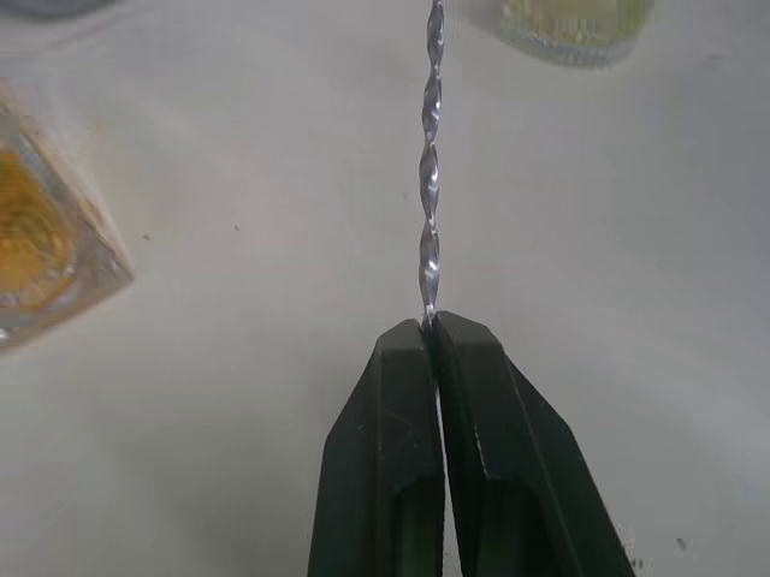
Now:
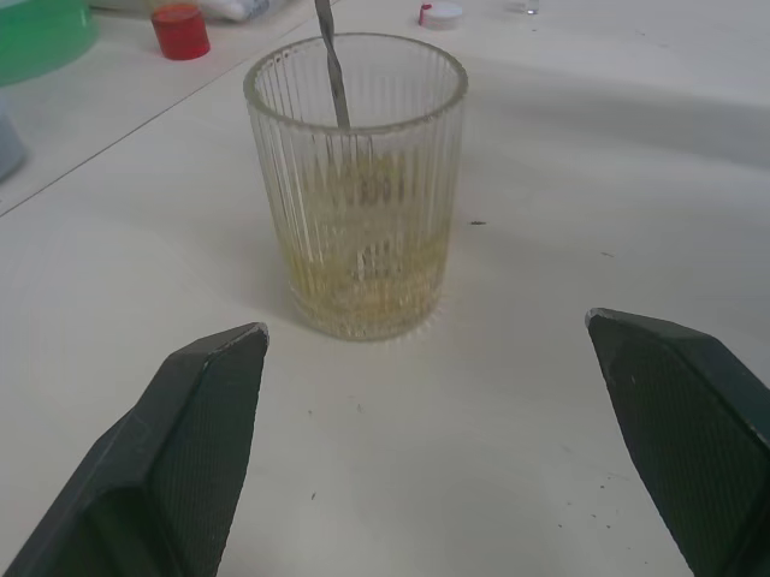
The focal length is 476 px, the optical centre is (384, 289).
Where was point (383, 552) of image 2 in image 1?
[606, 270]
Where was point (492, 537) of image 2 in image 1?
[704, 284]
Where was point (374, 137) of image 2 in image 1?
out of view
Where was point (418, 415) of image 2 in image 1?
[639, 191]
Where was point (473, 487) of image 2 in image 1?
[688, 249]
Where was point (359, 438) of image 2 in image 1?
[585, 193]
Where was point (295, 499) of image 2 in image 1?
[530, 219]
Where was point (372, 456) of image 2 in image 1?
[597, 208]
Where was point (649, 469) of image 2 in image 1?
on the gripper
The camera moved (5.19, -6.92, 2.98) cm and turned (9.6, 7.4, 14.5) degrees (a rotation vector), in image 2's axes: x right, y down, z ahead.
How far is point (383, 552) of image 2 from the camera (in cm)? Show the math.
Match in image 1: (606, 270)
Lens distortion: small
Without the rotation = (606, 270) rotated by (-9.6, -7.4, -14.5) degrees = (534, 303)
Disparity in y = 303 − 552 = -249 px
Pixels from centre = 303 − 289 = 14 px
Depth = (focal length × move down − pixels from centre × move ahead) ÷ disparity = (476 × (-6.92) − 14 × 2.98) ÷ (-249) = (-3293.92 − 41.72) ÷ (-249) = -3335.64 ÷ (-249) = 13.4 cm
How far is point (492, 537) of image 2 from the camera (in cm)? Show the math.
Match in image 1: (704, 284)
Lens distortion: small
Without the rotation = (704, 284) rotated by (-9.6, -7.4, -14.5) degrees = (621, 294)
Disparity in y = 294 − 537 = -243 px
Pixels from centre = 294 − 289 = 5 px
Depth = (focal length × move down − pixels from centre × move ahead) ÷ disparity = (476 × (-6.92) − 5 × 2.98) ÷ (-243) = (-3293.92 − 14.9) ÷ (-243) = -3308.82 ÷ (-243) = 13.6 cm
